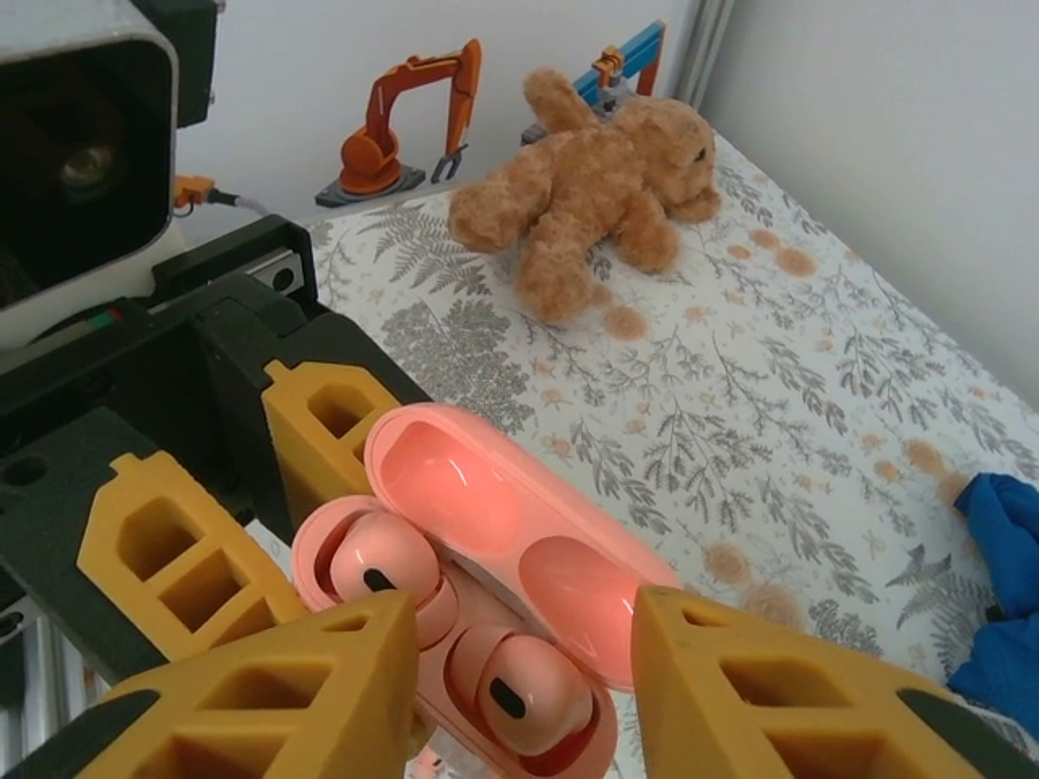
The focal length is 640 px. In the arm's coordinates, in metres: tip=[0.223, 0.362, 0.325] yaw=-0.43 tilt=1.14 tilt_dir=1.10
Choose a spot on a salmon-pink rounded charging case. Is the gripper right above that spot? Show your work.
Salmon-pink rounded charging case: pixel (445, 471)
Going straight down, the gripper lands at: (522, 633)
Error right in the image ≈ -0.013 m
Error up in the image ≈ 0.024 m
Image right, in the arm's axes = (cos(yaw), sin(yaw)) = (cos(-0.43), sin(-0.43)) = (0.909, -0.417)
Image up, in the arm's axes = (-sin(yaw), cos(yaw)) = (0.417, 0.909)
Move = error right × image right + error up × image up = -0.013 × (0.909, -0.417) + 0.024 × (0.417, 0.909) = (-0.002, 0.027) m
Goal = tip + move = (0.223, 0.362) + (-0.002, 0.027) = (0.221, 0.389) m
Length of the move = √((-0.002)² + 0.027²) = 0.027 m
Lined up (within 0.02 m)? 0.027 ≥ 0.02, so no
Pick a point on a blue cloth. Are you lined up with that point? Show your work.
Blue cloth: pixel (997, 677)
Going straight down, the gripper lands at: (522, 633)
Error right in the image ≈ 0.306 m
Error up in the image ≈ 0.070 m, after correcting for the viewing angle (in raw pixels, the point is below the landing spot)
Image right, in the arm's axes = (cos(yaw), sin(yaw)) = (cos(-0.43), sin(-0.43)) = (0.909, -0.417)
Image up, in the arm's axes = (-sin(yaw), cos(yaw)) = (0.417, 0.909)
Move = error right × image right + error up × image up = 0.306 × (0.909, -0.417) + 0.070 × (0.417, 0.909) = (0.307, -0.064) m
Goal = tip + move = (0.223, 0.362) + (0.307, -0.064) = (0.530, 0.298) m
Length of the move = √(0.307² + (-0.064)²) = 0.314 m
Lined up (within 0.02 m)? 0.314 ≥ 0.02, so no
